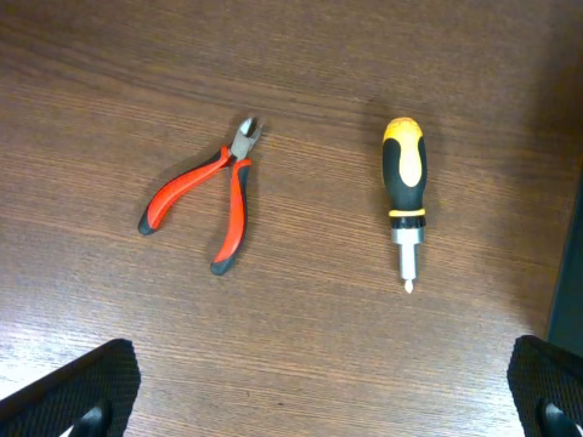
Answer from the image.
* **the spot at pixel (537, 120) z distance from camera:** 28cm
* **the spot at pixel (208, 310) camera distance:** 28cm
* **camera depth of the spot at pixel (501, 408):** 27cm
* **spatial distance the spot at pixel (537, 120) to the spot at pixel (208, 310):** 28cm
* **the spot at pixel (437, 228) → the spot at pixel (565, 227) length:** 10cm
